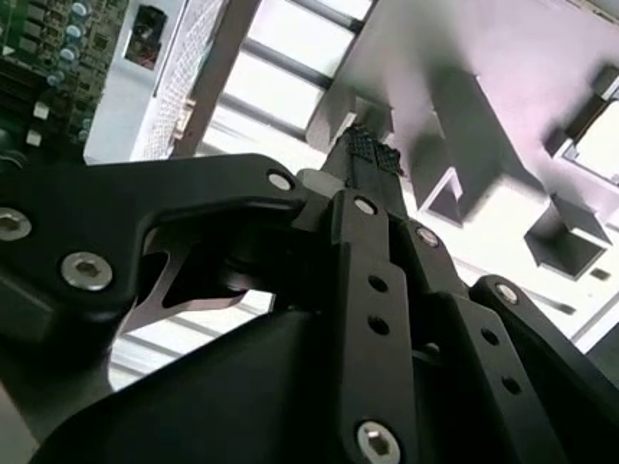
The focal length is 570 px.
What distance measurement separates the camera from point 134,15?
174 mm

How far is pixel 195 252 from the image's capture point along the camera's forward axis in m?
0.105

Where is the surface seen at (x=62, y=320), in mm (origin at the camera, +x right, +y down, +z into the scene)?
(-29, 11, 69)

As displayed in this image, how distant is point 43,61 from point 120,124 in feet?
0.596

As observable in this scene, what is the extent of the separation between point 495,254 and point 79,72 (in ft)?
1.027

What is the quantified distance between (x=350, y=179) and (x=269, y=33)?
0.230 meters

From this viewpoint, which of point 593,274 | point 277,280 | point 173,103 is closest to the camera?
point 277,280

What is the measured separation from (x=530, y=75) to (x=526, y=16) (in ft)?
0.120

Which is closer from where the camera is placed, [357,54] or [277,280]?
[277,280]

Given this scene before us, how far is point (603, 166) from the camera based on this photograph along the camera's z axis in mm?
359

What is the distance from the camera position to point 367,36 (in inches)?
13.21

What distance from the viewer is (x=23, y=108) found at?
35.4cm

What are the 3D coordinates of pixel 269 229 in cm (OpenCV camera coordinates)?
(-0.8, 0.0, 11.0)

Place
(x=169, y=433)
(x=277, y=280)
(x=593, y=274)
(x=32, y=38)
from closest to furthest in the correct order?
1. (x=169, y=433)
2. (x=277, y=280)
3. (x=32, y=38)
4. (x=593, y=274)

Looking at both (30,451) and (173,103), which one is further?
(173,103)

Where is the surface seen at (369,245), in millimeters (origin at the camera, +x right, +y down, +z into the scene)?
(11, 2, 107)

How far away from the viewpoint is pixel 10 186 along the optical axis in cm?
8.1

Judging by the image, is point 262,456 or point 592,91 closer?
point 262,456

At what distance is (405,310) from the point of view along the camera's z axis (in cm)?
9.1

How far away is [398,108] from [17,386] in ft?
1.051

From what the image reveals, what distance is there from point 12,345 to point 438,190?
300mm

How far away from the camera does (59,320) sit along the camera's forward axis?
69 millimetres

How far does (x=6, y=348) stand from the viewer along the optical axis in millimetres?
73
